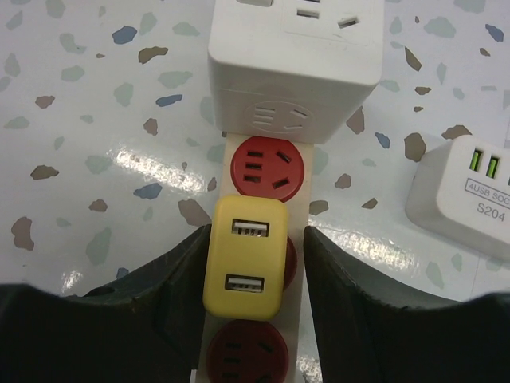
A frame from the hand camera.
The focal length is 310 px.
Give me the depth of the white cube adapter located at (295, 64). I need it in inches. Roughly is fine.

4 in.

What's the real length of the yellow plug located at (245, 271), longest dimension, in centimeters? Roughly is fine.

4 cm.

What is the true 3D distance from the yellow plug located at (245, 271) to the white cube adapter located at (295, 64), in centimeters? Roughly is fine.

7 cm.

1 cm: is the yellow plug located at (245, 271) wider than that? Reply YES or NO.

YES.

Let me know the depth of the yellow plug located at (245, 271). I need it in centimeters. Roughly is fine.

10 cm.

